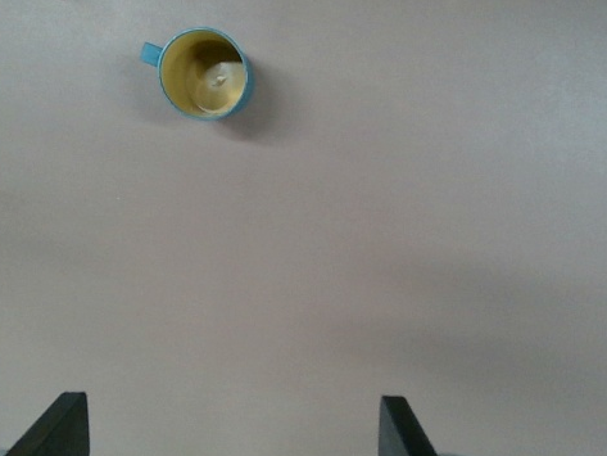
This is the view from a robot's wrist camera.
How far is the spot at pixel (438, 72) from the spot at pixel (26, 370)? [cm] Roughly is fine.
The distance is about 61 cm.
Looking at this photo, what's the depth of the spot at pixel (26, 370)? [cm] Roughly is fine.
61 cm, roughly.
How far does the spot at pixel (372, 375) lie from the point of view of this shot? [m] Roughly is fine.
Roughly 0.60 m.
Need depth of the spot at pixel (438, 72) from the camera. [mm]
Somewhere near 527 mm.
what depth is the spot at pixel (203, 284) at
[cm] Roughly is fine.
Maybe 58 cm.
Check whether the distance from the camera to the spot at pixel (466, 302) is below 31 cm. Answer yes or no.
No
